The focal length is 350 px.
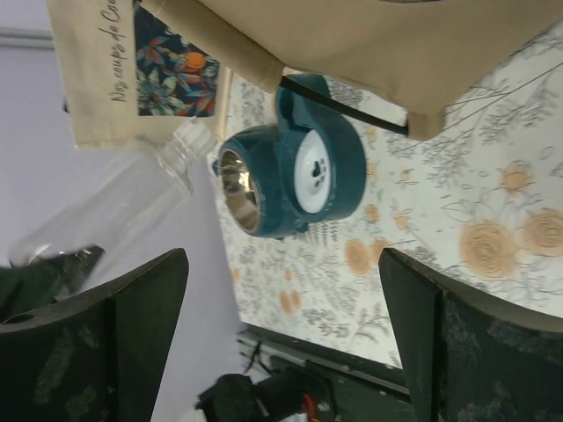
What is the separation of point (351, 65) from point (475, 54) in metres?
0.07

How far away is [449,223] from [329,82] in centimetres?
19.5

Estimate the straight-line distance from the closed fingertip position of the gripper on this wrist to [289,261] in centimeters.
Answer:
36.6

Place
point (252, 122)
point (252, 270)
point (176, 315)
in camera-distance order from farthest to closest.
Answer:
point (252, 270) > point (252, 122) > point (176, 315)

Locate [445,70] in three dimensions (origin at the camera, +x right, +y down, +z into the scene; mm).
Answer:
(94, -85, 200)

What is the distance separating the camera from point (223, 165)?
19.39 inches

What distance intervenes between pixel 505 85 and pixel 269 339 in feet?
1.83

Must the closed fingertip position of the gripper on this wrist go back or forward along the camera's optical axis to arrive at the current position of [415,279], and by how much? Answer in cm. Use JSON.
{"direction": "back", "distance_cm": 3.9}

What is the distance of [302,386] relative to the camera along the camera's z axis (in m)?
0.51

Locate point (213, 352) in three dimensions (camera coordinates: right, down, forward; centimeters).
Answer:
(-16.4, 31.6, 78.5)

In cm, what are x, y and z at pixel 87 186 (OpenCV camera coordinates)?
(-42.2, -6.0, 73.0)

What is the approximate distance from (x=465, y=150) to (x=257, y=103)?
0.35 m

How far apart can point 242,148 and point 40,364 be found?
14.68 inches

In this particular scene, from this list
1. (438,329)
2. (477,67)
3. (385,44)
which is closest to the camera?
(438,329)

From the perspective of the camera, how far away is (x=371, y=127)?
0.32 meters

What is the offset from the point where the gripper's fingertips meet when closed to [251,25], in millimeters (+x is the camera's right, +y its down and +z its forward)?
(-13, -105, 5)

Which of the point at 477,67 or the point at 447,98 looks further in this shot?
the point at 447,98

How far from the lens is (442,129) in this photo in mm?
255

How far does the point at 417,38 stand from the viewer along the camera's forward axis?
0.17 metres

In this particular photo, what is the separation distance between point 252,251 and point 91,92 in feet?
1.21

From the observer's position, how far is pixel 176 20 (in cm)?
14.9

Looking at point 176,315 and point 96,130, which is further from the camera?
point 96,130

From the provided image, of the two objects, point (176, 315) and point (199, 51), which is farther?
point (199, 51)

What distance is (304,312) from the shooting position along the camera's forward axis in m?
0.49

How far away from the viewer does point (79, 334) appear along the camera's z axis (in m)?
0.07

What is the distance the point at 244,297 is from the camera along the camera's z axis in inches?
28.46

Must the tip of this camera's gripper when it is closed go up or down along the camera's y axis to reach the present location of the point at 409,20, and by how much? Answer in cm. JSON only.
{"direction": "up", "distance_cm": 10.8}
